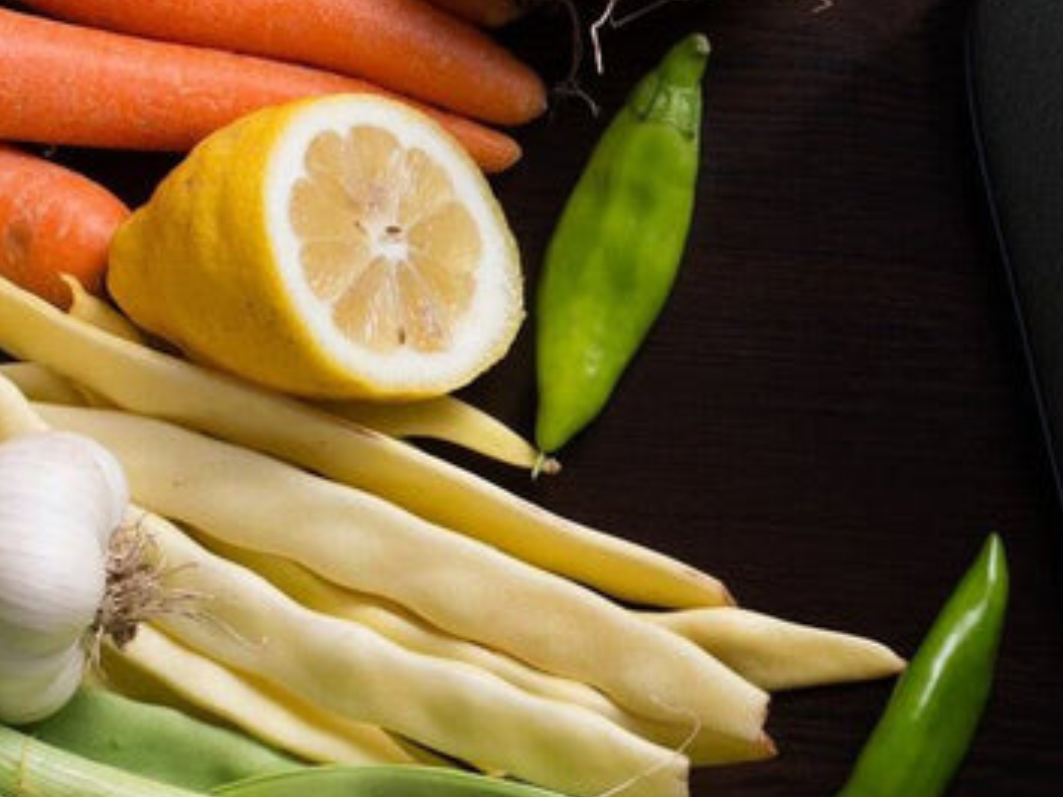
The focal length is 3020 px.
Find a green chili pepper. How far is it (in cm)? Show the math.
Location: (617, 243)
Endpoints: (545, 451), (693, 37)
Apparent size = sqrt((693 - 545)^2 + (451 - 37)^2) = 440 px
Physical size ≈ 5.5 cm
Distance = focal length * physical size / apparent size = 3020 * 5.5 / 440 = 37.8 cm
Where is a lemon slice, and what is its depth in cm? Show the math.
Location: (327, 252)
Endpoints: (116, 233), (523, 273)
Apparent size = sqrt((523 - 116)^2 + (273 - 233)^2) = 409 px
Physical size ≈ 4.9 cm
Distance = focal length * physical size / apparent size = 3020 * 4.9 / 409 = 36.2 cm
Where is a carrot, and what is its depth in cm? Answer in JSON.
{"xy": [43, 70], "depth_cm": 37.5}
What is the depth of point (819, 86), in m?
0.384
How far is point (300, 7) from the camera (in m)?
0.379
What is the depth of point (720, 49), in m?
0.384
